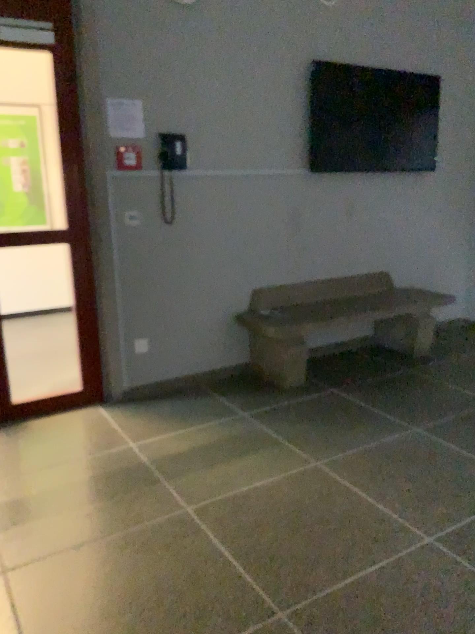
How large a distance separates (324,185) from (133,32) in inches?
66.0

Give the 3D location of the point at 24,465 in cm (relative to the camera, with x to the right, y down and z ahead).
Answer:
(-104, 76, 262)

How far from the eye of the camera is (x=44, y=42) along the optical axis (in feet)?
9.41

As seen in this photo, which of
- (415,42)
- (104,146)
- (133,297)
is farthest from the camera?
(415,42)

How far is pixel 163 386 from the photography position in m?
3.55

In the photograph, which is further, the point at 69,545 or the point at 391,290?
the point at 391,290

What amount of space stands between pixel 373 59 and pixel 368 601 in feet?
12.0

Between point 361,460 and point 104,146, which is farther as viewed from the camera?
point 104,146

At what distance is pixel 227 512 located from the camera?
221 centimetres

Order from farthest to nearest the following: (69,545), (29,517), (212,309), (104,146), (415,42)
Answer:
(415,42) → (212,309) → (104,146) → (29,517) → (69,545)

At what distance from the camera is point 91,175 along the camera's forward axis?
3.15 metres

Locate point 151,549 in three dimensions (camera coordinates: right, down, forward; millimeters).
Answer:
(-320, 895, 1994)

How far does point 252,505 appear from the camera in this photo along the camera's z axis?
226 centimetres

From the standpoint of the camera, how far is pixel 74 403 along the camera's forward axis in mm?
3316

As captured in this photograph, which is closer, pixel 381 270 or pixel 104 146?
pixel 104 146

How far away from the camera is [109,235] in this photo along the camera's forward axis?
3.23 m

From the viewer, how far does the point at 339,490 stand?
2.35 metres

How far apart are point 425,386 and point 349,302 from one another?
81 cm

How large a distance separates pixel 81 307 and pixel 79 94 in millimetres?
1228

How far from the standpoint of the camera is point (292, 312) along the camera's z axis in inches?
145

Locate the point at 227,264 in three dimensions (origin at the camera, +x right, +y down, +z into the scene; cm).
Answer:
(-6, -31, 368)

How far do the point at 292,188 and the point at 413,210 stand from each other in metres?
1.25

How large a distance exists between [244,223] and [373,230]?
1208mm
